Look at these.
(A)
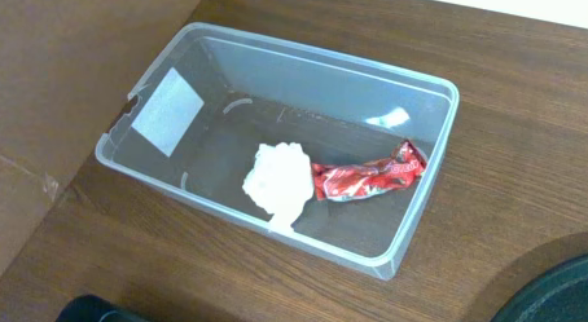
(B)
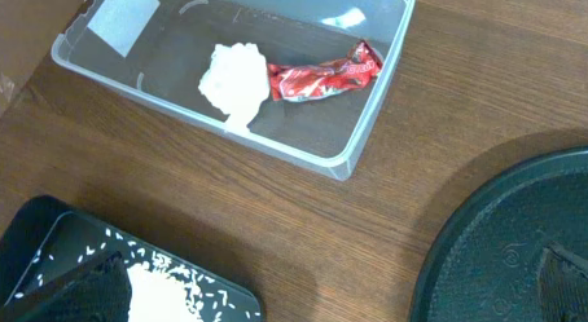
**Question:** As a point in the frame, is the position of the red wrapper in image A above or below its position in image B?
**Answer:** Below

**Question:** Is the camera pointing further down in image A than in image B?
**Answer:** No

